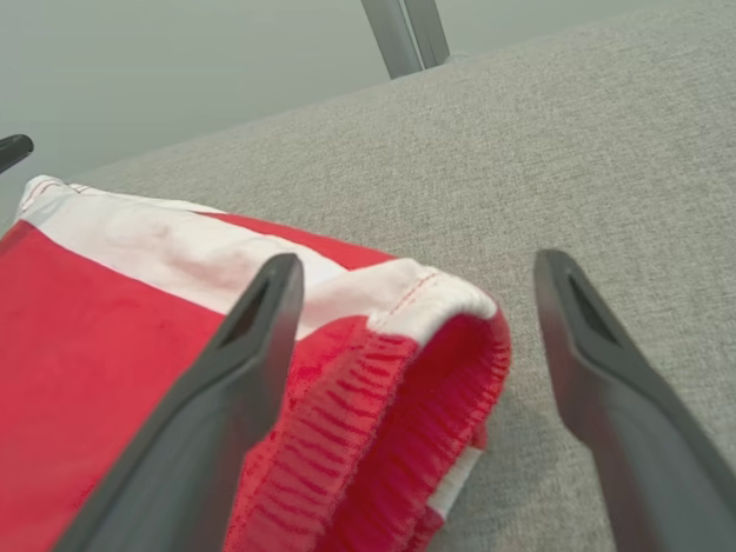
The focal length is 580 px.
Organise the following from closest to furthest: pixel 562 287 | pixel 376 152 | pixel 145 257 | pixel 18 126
pixel 562 287
pixel 145 257
pixel 376 152
pixel 18 126

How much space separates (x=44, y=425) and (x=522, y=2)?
568 millimetres

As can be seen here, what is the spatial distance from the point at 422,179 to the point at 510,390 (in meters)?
0.109

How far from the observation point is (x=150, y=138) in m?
0.714

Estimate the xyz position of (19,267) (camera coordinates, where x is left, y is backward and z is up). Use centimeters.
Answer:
(15.7, -26.7, 0.4)

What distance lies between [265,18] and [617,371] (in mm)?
610

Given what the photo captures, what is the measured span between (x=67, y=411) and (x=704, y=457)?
0.587ft

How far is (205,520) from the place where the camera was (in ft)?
0.233

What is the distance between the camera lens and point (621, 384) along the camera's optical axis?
0.077m

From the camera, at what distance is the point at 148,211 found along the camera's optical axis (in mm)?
247

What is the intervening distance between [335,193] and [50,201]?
15.2cm

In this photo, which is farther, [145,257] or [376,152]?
[376,152]

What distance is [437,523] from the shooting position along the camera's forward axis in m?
0.137

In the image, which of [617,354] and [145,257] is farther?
[145,257]

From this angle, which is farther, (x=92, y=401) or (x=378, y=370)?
(x=92, y=401)

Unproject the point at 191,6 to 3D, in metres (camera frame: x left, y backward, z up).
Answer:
(0.186, -0.596, 0.284)

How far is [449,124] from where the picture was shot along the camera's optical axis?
0.269 meters

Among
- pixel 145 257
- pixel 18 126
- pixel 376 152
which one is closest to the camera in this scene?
pixel 145 257

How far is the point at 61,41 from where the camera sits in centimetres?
63.6

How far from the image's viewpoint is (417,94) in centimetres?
31.5

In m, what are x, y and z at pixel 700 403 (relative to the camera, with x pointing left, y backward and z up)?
(-0.079, -0.137, -0.030)

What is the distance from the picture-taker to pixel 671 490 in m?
0.065

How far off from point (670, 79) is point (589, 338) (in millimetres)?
199
